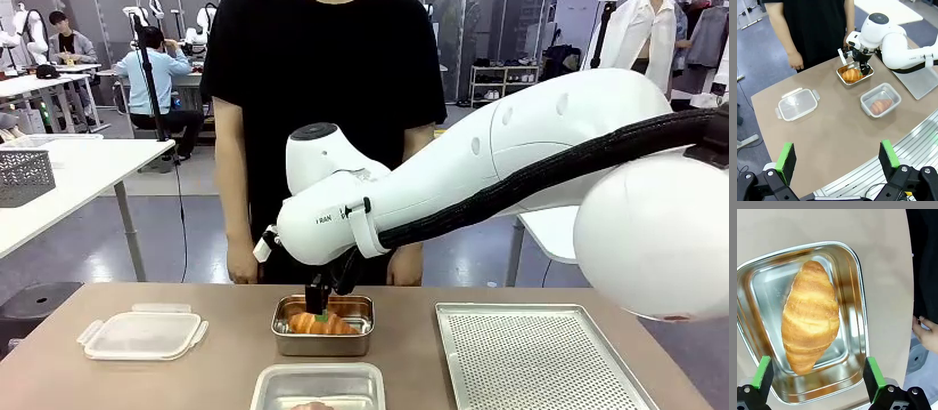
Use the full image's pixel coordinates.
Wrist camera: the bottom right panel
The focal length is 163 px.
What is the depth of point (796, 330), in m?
0.165
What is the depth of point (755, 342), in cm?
17.0
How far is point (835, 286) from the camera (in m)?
0.204
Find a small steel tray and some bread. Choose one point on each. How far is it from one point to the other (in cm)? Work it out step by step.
Small steel tray: pixel (768, 284), depth ≈ 18.6 cm
Bread: pixel (810, 316), depth ≈ 16.1 cm
Difference across the image ≈ 6.3 cm
Depth difference = 18.6 − 16.1 = 2.5 cm
Straight-line distance = √(difference across the image² + depth difference²) = √(6.3² + 2.5²) = 6.8 cm
